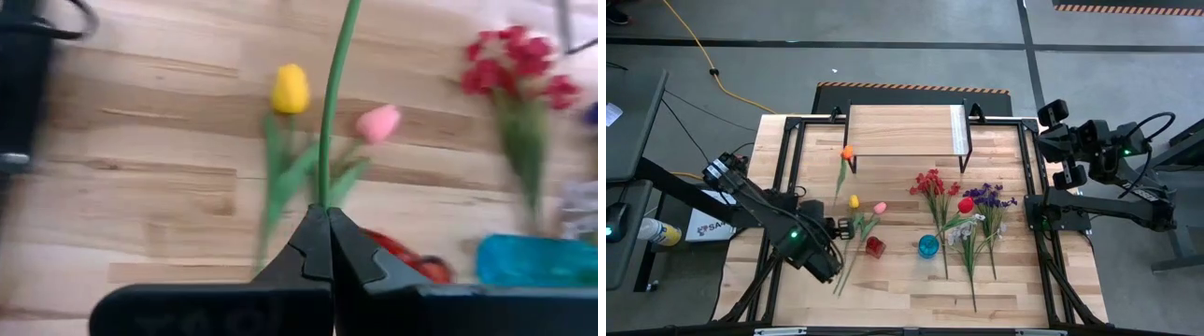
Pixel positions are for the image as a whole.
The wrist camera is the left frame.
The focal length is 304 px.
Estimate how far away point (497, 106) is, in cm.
36.2
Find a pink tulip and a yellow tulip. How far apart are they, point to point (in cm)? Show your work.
Pink tulip: pixel (377, 122), depth: about 29.6 cm
Yellow tulip: pixel (291, 90), depth: about 27.5 cm
Offset in the image plane: about 8.8 cm
Depth offset = 29.6 - 27.5 = 2.1 cm
Total distance = sqrt(offset in the image plane^2 + depth offset^2) = sqrt(8.8^2 + 2.1^2) = 9.0 cm
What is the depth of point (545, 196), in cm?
36.8
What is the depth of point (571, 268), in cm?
25.8
